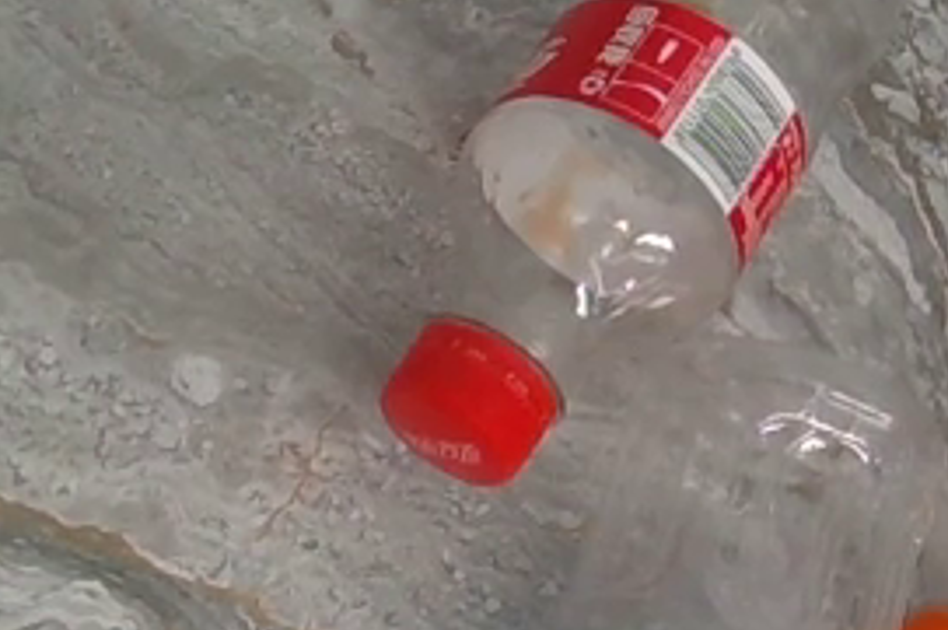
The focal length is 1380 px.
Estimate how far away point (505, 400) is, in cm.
24.9
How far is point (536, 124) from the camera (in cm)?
26.2
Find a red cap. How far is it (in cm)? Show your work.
Pixel: (467, 400)
Edge pixels: (407, 358), (538, 445)
Size in the image = sqrt((538 - 407)^2 + (445 - 358)^2) = 157 px
Physical size ≈ 2.9 cm
Depth = focal length * physical size / size in the image = 1380 * 2.9 / 157 = 25.5 cm
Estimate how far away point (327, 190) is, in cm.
29.4
